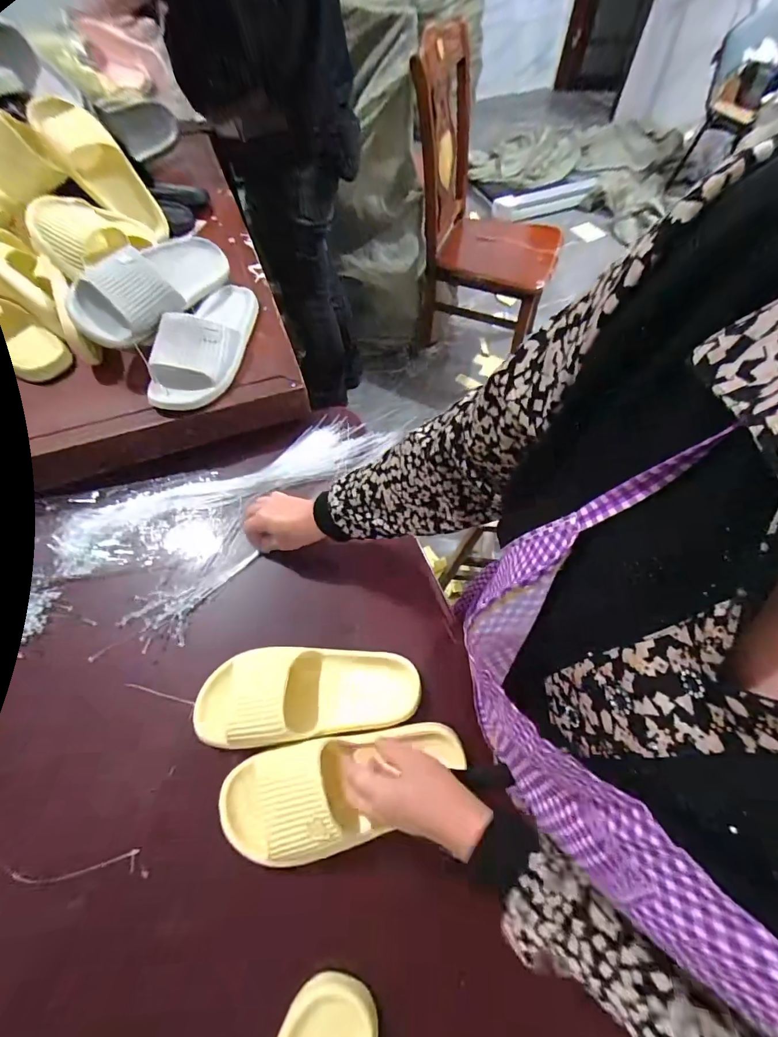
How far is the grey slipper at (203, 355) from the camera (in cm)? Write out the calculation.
Edge pixels: (227, 285), (185, 412)
Actual size across the line of sight ≈ 20.4 cm
Apparent size = √((227 − 185)² + (412 − 285)²) = 134 px
Focal length ≈ 430 px
Distance = focal length × actual size ÷ apparent size = 430 × 20.4 ÷ 134 = 65.5 cm
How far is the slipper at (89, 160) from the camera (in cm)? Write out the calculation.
Edge pixels: (38, 98), (165, 239)
Actual size across the line of sight ≈ 34.5 cm
Apparent size = √((165 − 38)² + (239 − 98)²) = 190 px
Distance = focal length × actual size ÷ apparent size = 430 × 34.5 ÷ 190 = 78.1 cm
